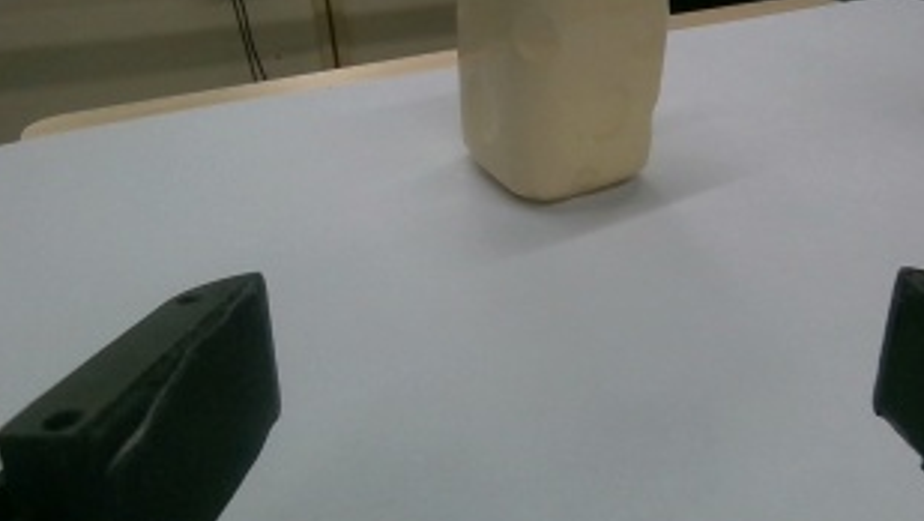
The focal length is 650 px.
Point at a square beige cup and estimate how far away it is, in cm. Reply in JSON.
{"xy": [560, 22], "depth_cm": 26.3}
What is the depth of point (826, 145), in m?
0.378
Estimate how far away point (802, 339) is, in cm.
24.1
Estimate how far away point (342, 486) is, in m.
0.189
